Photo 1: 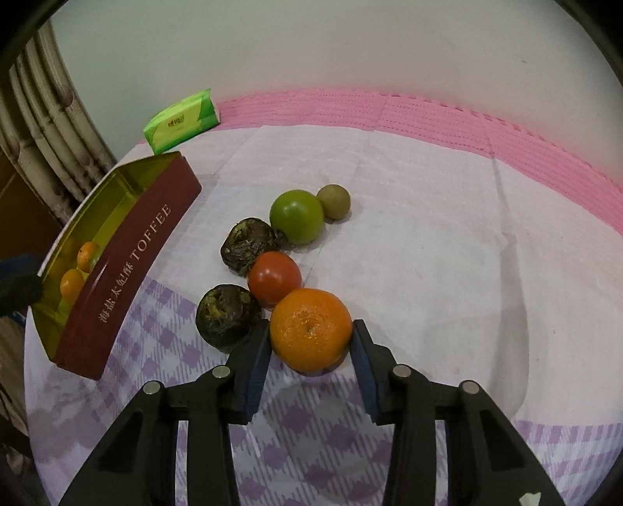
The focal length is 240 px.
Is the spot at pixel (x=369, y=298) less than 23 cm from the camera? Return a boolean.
true

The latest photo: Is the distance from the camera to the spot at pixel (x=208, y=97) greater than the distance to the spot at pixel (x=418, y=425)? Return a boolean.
true

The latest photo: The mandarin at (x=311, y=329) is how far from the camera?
roughly 10.0 cm

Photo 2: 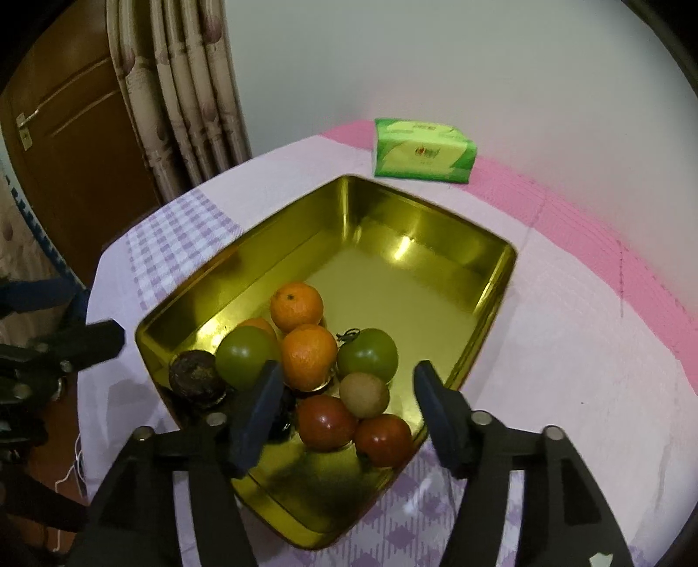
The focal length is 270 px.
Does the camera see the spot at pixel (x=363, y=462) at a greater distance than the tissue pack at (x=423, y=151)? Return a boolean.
false

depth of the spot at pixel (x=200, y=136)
roughly 78.2 cm

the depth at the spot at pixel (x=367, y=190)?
roughly 23.8 cm

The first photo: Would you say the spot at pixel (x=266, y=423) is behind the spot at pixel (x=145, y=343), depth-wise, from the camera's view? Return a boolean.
false

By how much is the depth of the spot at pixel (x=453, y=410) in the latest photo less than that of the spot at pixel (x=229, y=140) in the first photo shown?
21.1 cm

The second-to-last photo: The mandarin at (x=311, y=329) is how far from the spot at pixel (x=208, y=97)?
roughly 39.0 cm

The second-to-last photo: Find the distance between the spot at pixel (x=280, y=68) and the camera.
roughly 32.6 cm

